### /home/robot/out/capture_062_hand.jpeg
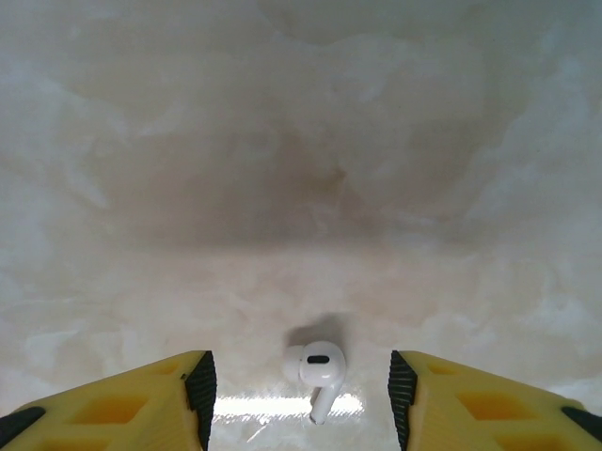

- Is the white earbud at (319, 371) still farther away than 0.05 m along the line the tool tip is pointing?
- No
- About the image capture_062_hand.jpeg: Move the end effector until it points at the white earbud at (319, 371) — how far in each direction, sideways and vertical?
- It needs 0.005 m right and 0.024 m down.
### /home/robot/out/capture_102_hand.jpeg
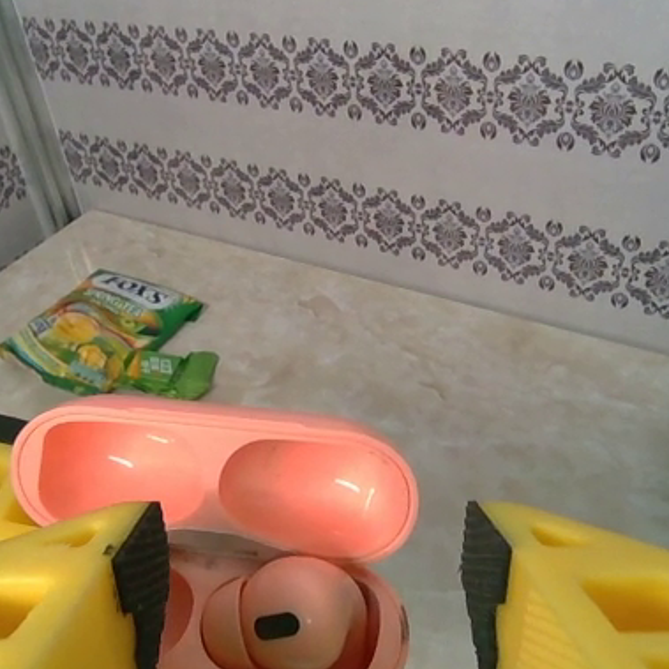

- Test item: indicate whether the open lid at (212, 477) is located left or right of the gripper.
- Going by the photo, left.
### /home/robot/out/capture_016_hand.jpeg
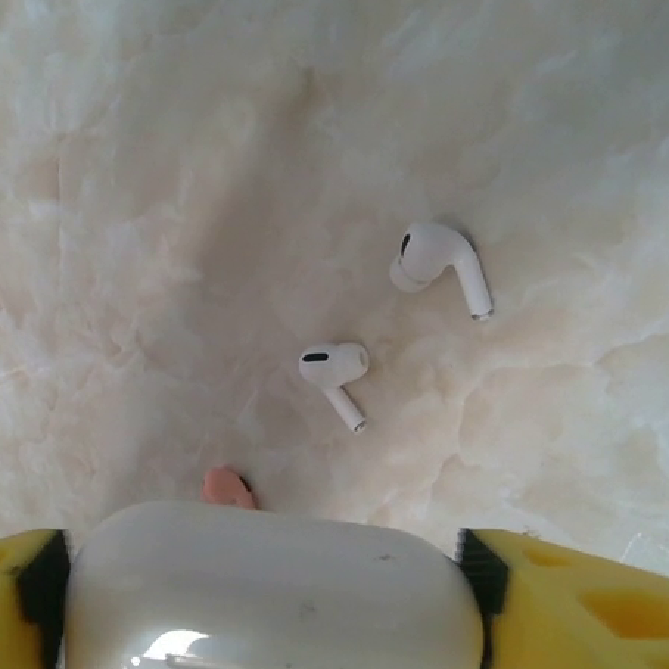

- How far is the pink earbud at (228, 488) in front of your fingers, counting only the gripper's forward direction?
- 0.123 m.
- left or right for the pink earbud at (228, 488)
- That's left.
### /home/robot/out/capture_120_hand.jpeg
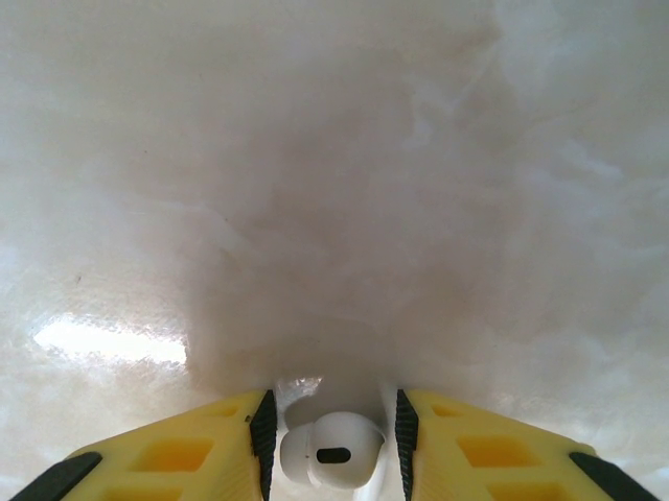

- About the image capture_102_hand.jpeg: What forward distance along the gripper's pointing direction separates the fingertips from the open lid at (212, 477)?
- The open lid at (212, 477) is 0.010 m ahead.
